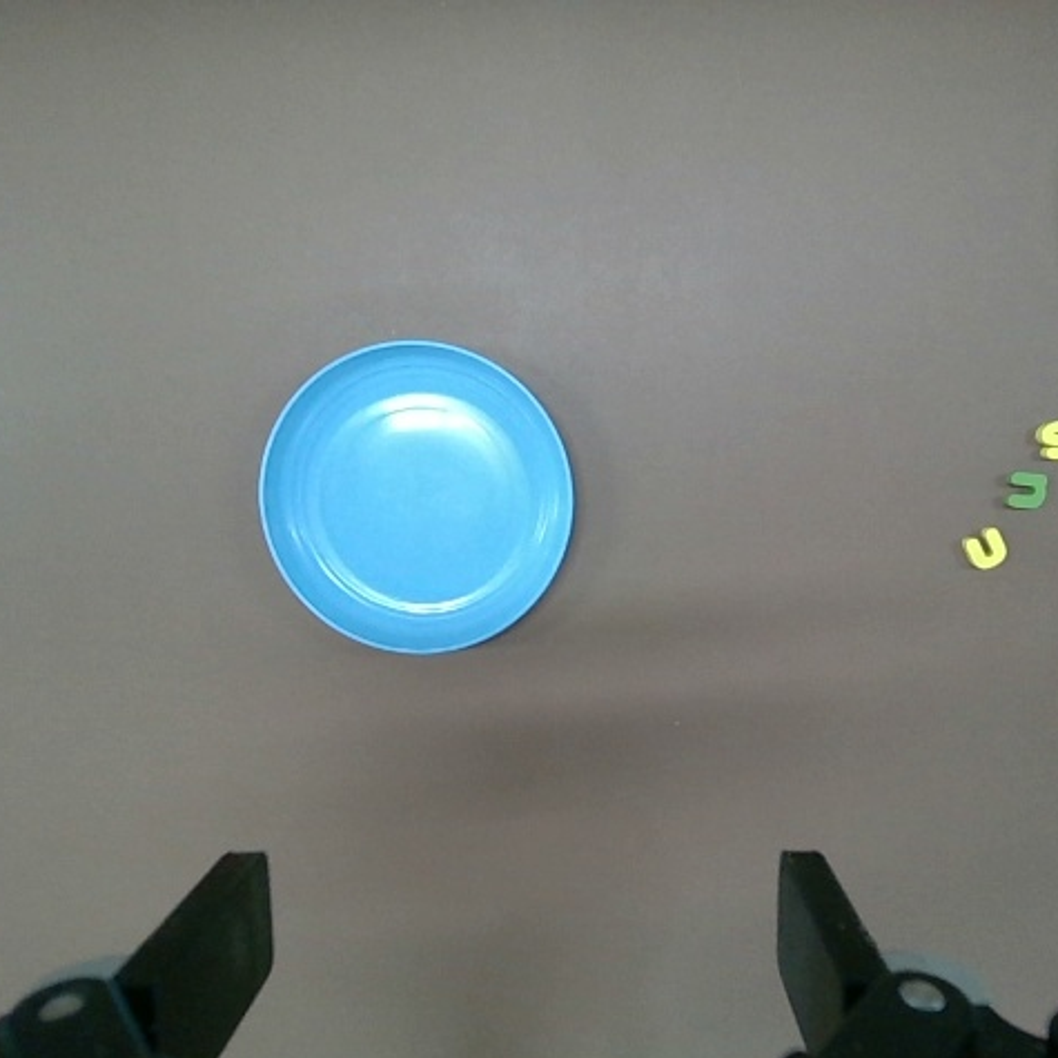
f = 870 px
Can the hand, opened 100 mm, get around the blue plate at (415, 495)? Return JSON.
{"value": false}
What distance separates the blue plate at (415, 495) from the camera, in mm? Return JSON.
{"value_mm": 561}
